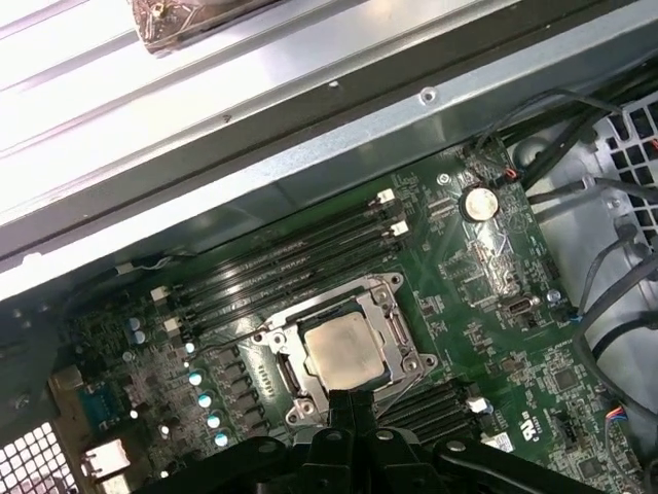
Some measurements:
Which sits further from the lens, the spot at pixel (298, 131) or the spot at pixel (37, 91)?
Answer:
the spot at pixel (37, 91)
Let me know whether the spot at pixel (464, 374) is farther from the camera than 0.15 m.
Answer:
yes
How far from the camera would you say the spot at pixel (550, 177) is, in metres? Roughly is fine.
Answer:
0.27 m
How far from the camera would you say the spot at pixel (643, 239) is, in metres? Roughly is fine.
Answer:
0.26 m
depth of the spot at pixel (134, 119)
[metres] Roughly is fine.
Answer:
0.28 m
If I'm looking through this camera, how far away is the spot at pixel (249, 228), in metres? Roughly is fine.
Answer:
0.25 m
